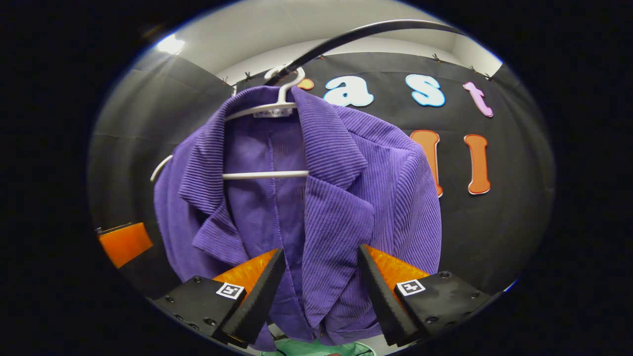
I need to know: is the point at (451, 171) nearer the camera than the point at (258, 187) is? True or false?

False

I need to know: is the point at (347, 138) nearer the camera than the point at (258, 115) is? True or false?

True

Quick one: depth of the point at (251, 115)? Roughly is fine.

Around 8in

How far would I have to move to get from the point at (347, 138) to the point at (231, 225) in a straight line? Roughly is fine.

Around 7in

